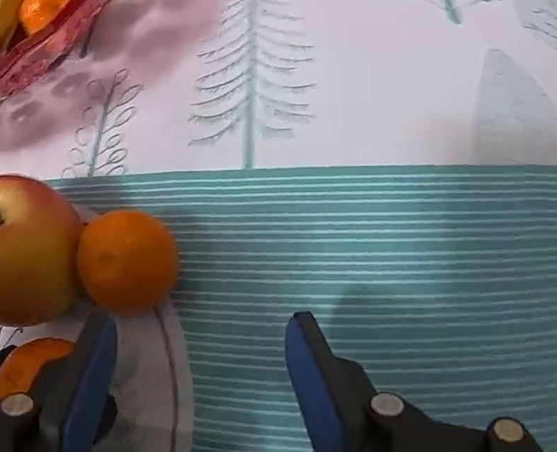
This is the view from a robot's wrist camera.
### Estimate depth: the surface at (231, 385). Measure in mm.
153

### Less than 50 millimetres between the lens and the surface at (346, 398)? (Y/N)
N

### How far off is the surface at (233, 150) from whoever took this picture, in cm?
19.1

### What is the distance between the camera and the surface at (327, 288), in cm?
16.3

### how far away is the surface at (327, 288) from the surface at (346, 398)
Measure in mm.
78

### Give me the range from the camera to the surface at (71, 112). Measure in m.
0.217

